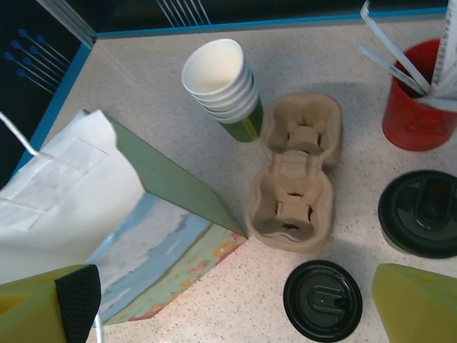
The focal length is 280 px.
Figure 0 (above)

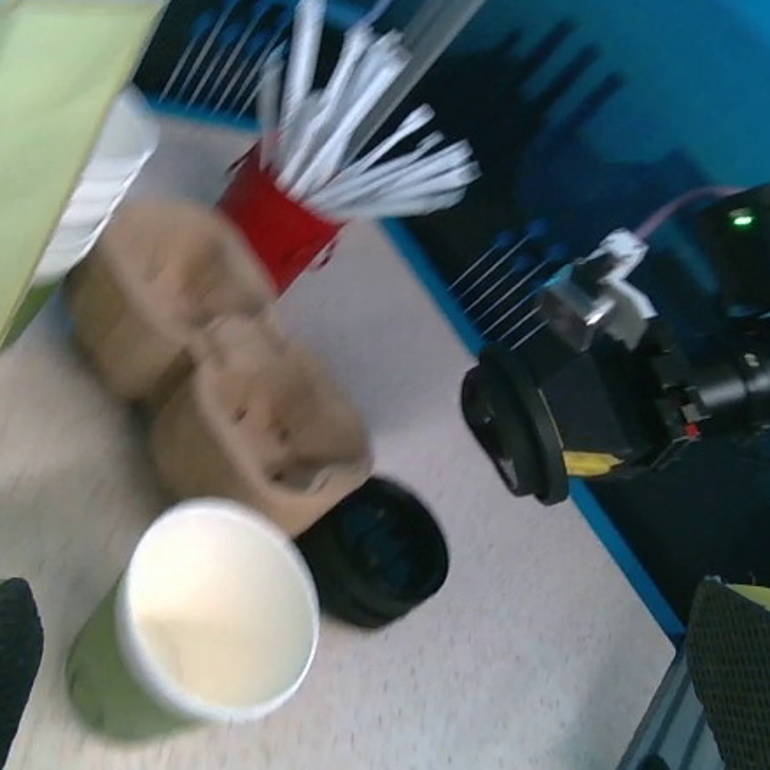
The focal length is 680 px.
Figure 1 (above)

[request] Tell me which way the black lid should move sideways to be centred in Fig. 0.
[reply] left
